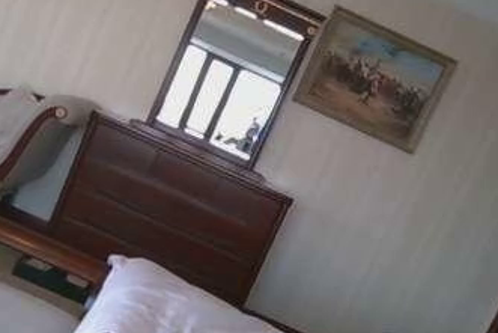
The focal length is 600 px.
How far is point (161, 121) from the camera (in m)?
3.509
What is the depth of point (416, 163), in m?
3.580
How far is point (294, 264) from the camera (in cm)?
367.4
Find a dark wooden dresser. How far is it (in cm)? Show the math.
Pixel: (142, 195)
Endpoints: (71, 172), (269, 249)
Apparent size = √((269 − 71)² + (249 − 172)²) = 212 px
True size ≈ 112.5 cm
Depth = focal length × true size / apparent size = 600 × 112.5 / 212 = 318.4 cm
